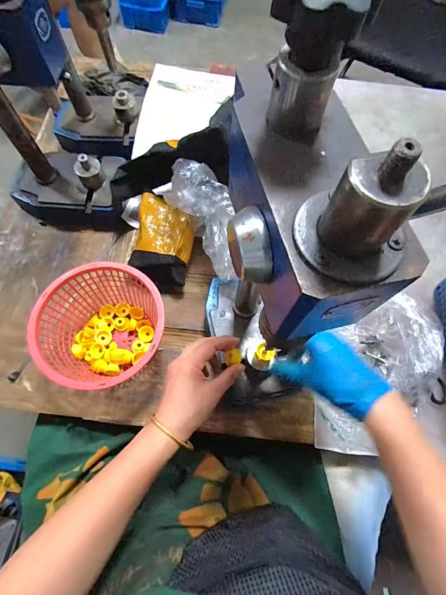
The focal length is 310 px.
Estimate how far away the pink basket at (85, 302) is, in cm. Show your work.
Endpoints: (26, 326), (164, 326)
Actual span ≈ 19.8 cm
Apparent span = 164 − 26 = 138 px
Depth = focal length × actual span / apparent span = 310 × 19.8 / 138 = 44.5 cm
